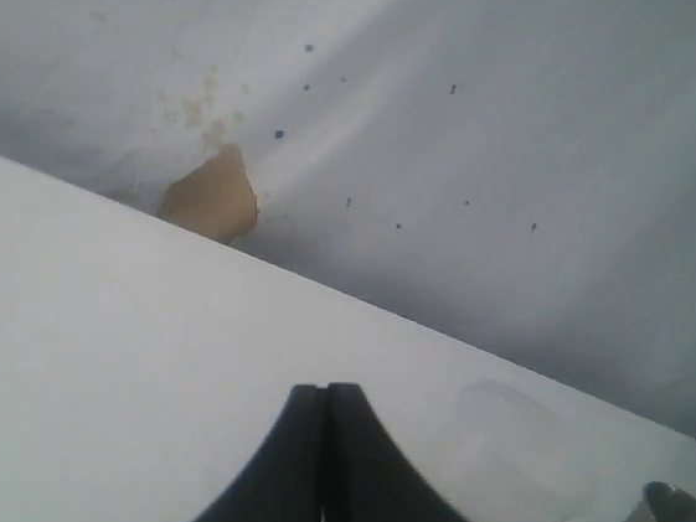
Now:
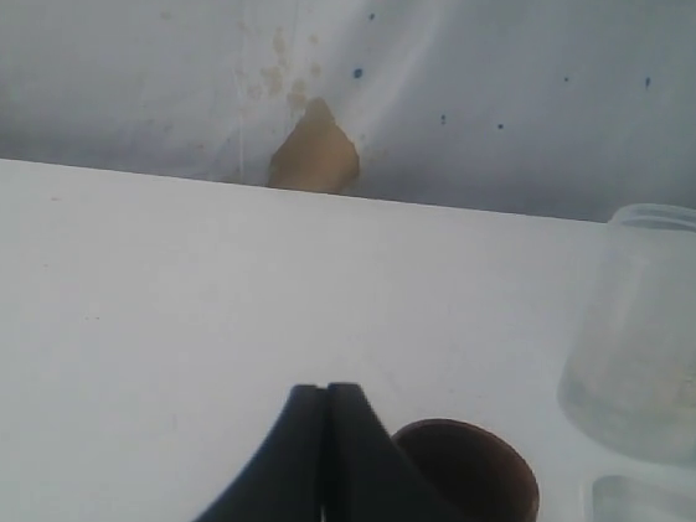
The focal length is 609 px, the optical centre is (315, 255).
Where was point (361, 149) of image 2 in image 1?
[263, 205]
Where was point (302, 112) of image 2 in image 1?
[214, 152]
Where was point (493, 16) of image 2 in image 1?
[418, 126]
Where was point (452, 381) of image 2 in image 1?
hidden
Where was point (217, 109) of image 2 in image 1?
[127, 122]
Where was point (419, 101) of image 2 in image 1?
[331, 179]
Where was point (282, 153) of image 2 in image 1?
[182, 185]
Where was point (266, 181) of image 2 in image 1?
[157, 208]
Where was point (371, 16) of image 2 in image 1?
[307, 86]
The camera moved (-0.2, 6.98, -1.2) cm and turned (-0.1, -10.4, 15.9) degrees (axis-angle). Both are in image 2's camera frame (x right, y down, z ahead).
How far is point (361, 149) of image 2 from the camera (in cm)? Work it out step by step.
In image 1: (263, 205)
Lens distortion: small
With the camera's turn undone = (263, 205) rotated by (0.1, 10.4, -15.9) degrees = (361, 205)
Disparity in y = 205 - 149 = 56 px
Pixels from centre = 205 - 255 = -50 px
Depth = (focal length × move down - pixels from centre × move ahead) / disparity = (609 × 6.98 - (-50) × (-1.2)) / 56 = (4250.82 - 60) / 56 = 4190.82 / 56 = 74.8 cm
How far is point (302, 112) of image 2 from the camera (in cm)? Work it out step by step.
In image 1: (214, 152)
Lens distortion: small
With the camera's turn undone = (214, 152) rotated by (0.1, 10.4, -15.9) degrees = (300, 169)
Disparity in y = 169 - 112 = 57 px
Pixels from centre = 169 - 255 = -86 px
Depth = (focal length × move down - pixels from centre × move ahead) / disparity = (609 × 6.98 - (-86) × (-1.2)) / 57 = (4250.82 - 103.2) / 57 = 4147.62 / 57 = 72.8 cm
